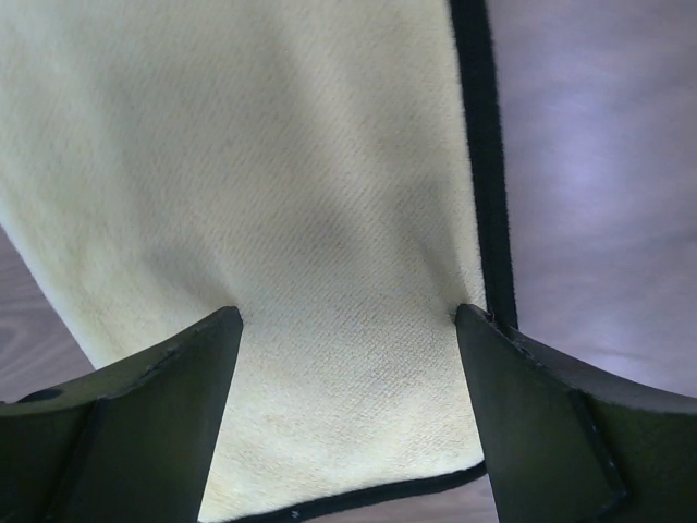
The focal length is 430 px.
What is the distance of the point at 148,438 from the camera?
8.2 cm

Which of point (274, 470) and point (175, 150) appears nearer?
point (175, 150)

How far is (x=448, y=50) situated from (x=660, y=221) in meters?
0.09

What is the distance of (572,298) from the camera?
147mm

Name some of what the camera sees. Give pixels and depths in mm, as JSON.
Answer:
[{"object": "dark-edged yellow towel", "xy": [273, 163], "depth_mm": 131}]

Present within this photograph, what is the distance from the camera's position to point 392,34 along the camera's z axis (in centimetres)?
11.3

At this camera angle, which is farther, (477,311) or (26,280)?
(26,280)

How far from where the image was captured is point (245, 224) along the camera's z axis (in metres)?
0.14

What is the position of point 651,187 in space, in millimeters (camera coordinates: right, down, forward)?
(91, -21, 127)

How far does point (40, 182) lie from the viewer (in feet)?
0.46

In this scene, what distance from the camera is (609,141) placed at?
0.12 meters

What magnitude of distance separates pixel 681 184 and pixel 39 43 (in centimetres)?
19.1

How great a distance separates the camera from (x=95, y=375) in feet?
0.28

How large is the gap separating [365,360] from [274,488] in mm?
92

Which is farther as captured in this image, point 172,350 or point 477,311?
point 477,311

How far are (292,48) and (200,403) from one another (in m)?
0.10

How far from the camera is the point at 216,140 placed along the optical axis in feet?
0.42

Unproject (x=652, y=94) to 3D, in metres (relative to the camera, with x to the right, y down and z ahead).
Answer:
(0.083, -0.045, 0.115)
